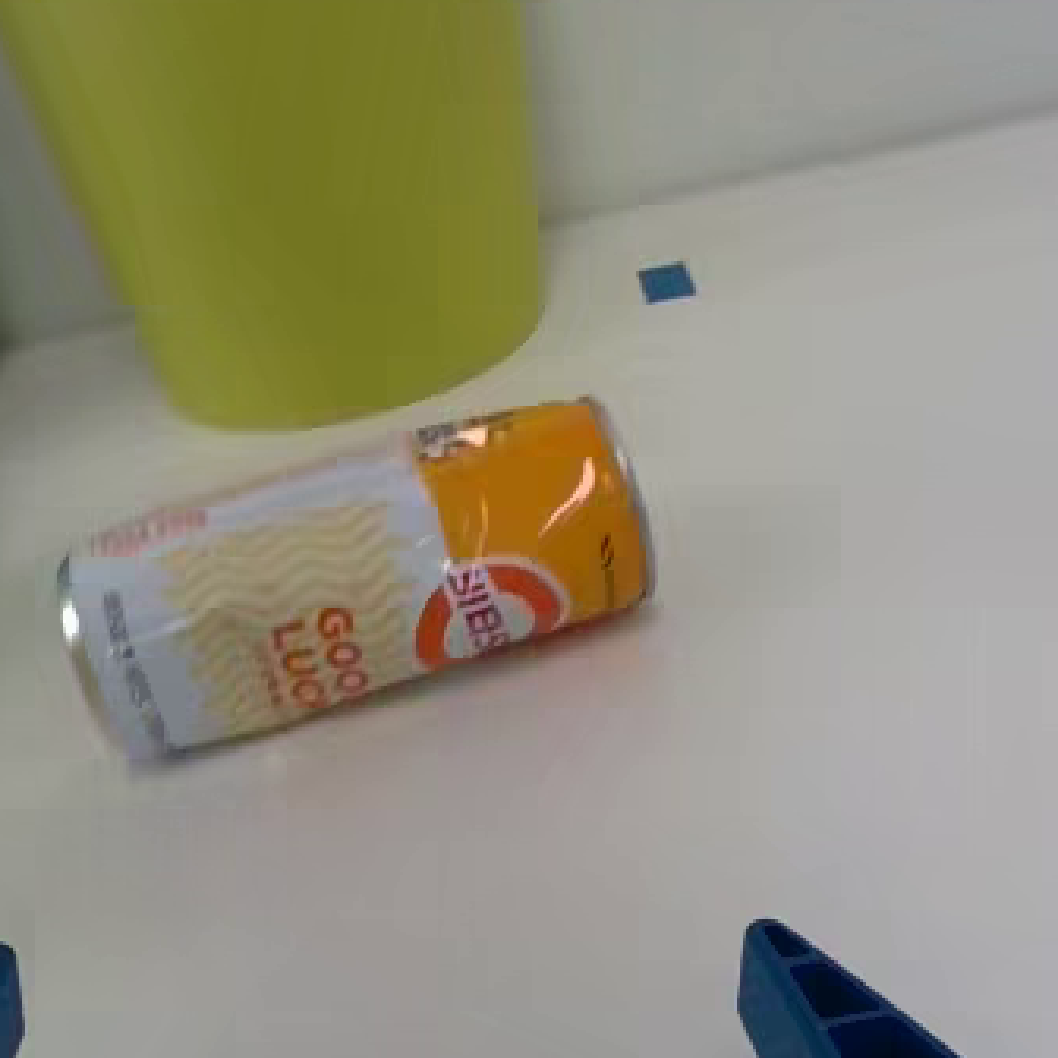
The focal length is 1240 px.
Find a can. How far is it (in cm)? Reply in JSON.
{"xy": [464, 540], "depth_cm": 27.7}
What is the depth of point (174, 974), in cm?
24.4
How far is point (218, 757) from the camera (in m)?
0.30
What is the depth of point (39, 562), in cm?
41.0
